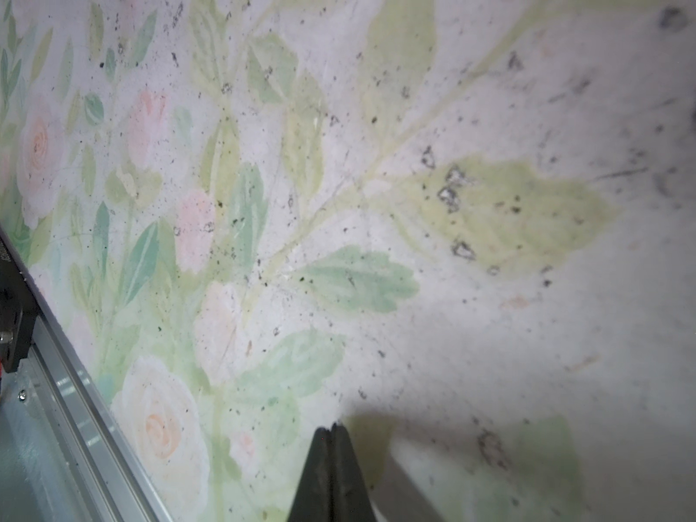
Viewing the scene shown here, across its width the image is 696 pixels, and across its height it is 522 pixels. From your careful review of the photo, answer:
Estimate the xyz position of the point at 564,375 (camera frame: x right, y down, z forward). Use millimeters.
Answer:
(54, 27, 75)

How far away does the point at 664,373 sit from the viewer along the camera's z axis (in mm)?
68

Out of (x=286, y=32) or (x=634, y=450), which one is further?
(x=286, y=32)

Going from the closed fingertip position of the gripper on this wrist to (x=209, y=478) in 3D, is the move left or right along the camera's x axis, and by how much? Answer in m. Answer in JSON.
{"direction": "left", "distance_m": 0.058}

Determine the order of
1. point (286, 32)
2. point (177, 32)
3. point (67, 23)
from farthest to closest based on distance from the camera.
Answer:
1. point (67, 23)
2. point (177, 32)
3. point (286, 32)

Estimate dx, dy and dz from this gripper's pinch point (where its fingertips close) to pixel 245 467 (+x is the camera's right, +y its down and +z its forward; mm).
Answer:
(-37, 28, 28)

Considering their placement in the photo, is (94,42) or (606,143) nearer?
(606,143)

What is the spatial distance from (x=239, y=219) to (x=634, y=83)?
0.424 ft

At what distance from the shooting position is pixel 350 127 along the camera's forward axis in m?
0.107

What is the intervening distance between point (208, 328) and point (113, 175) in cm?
12.9

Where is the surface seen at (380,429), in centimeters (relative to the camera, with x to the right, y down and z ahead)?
(1.0, 5.2, 9.4)

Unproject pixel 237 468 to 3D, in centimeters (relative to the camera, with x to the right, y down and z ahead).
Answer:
(-4.9, 8.5, 12.1)

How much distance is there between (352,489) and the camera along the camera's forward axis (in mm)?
65

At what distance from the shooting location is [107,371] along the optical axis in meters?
0.175

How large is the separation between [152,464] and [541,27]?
0.772 feet

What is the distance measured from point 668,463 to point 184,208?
0.188 m

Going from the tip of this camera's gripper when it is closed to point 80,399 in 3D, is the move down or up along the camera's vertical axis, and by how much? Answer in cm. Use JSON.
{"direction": "down", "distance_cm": 3.7}

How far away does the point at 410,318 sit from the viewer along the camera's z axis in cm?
9.3

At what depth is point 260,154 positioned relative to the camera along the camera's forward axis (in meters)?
0.126

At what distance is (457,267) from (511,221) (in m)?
0.018

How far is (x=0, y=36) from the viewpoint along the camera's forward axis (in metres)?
0.315

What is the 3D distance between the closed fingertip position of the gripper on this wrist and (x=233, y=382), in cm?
5.5

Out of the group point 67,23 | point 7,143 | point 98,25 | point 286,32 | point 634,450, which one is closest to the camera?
point 634,450

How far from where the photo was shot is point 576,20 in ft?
0.264

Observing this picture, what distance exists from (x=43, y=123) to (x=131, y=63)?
0.146 metres

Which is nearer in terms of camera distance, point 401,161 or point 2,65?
point 401,161

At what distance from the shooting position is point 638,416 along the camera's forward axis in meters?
0.069
